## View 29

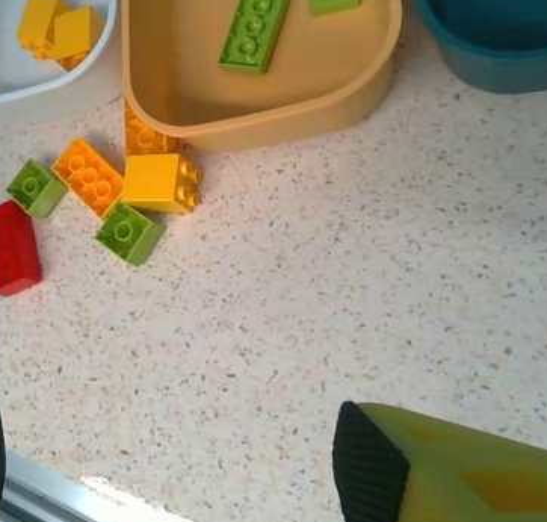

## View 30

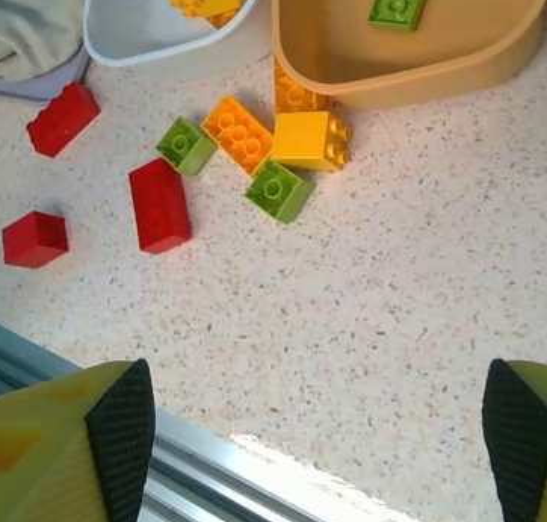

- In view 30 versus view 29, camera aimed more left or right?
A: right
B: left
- B
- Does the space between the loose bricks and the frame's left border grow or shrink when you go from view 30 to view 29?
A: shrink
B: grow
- A
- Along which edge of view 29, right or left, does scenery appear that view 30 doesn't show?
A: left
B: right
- B
